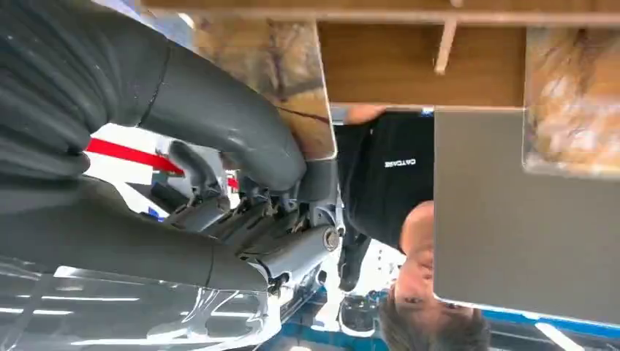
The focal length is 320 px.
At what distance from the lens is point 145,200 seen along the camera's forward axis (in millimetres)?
1085

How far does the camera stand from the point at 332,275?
184.4cm

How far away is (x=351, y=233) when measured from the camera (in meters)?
1.93
